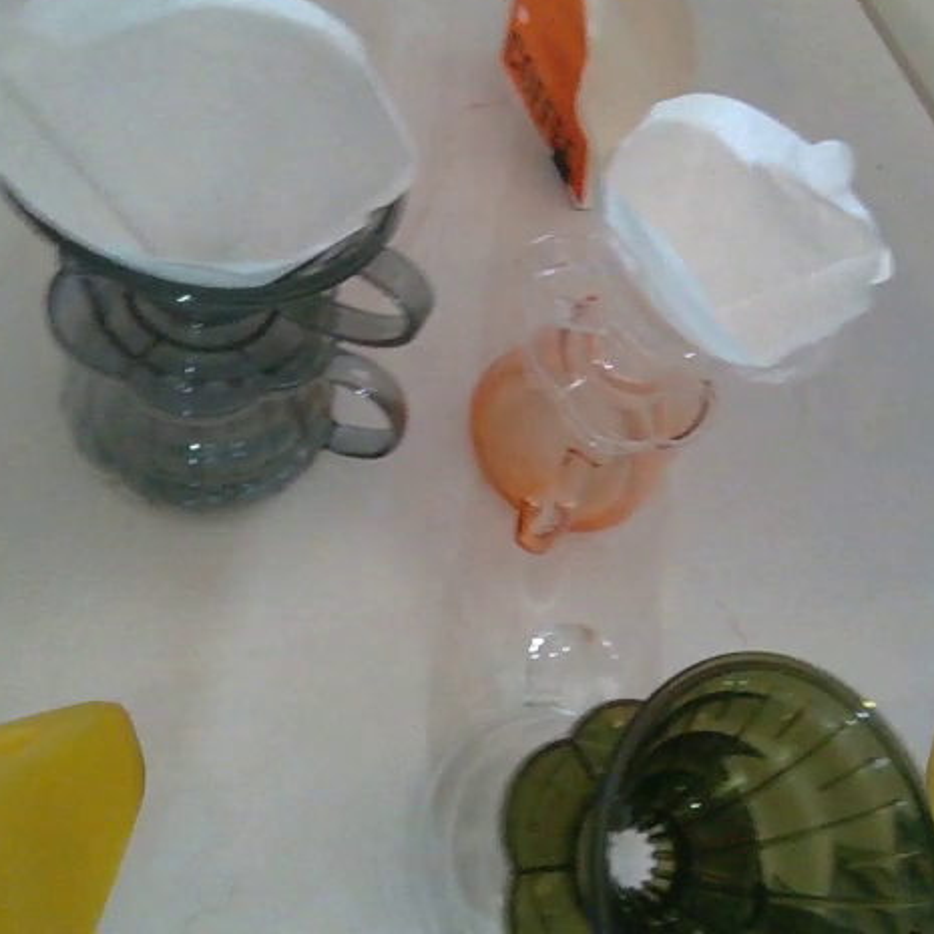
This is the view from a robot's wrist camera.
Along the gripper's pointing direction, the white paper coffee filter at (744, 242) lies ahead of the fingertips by 0.199 m.
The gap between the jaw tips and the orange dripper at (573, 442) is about 0.250 m.
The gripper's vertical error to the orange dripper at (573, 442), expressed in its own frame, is 0.072 m down.
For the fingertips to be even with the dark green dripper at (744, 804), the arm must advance 0.102 m.
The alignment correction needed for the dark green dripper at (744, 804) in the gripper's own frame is 0.066 m to the right and 0.131 m down.
